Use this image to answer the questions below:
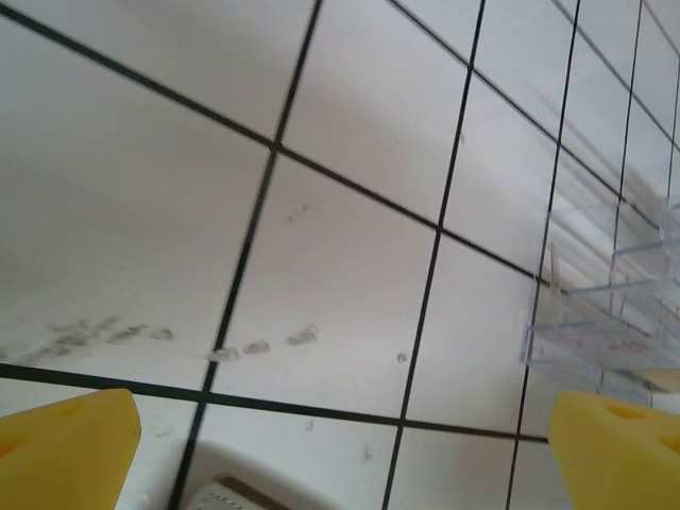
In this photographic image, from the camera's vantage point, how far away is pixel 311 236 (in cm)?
17.8

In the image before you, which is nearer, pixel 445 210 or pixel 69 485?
pixel 69 485

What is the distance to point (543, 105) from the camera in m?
0.285

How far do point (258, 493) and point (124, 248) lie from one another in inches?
4.04

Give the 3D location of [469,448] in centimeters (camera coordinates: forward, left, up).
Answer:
(23.0, -7.2, -10.6)

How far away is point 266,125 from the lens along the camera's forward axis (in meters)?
0.168

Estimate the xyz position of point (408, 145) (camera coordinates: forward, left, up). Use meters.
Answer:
(0.212, -0.036, 0.057)

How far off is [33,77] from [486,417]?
0.255 meters

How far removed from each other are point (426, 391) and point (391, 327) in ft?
0.136

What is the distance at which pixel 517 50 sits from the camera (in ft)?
0.886

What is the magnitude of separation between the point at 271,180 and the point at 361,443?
0.403 feet

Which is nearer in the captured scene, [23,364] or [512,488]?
[23,364]

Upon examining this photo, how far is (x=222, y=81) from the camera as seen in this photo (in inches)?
6.24

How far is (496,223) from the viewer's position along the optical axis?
0.824ft

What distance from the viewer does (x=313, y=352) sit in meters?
0.177

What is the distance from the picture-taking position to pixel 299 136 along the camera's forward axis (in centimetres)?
17.7

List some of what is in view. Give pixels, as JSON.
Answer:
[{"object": "clear tray", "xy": [607, 319]}]
